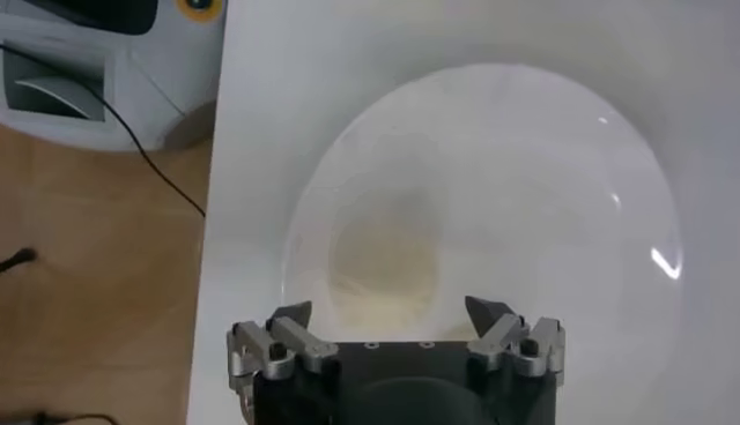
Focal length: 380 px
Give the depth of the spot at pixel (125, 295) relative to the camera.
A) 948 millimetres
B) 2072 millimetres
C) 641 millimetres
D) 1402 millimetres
A) 948 millimetres
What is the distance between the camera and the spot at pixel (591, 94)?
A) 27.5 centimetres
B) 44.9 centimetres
A) 27.5 centimetres
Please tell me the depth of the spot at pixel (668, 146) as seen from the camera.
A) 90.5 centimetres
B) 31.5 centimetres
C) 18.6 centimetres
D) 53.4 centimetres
B) 31.5 centimetres
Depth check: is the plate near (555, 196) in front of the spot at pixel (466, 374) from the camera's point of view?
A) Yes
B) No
B) No
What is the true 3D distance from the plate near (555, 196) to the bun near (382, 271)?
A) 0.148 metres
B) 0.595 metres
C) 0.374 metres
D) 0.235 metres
A) 0.148 metres
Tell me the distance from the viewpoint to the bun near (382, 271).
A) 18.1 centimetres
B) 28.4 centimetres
B) 28.4 centimetres
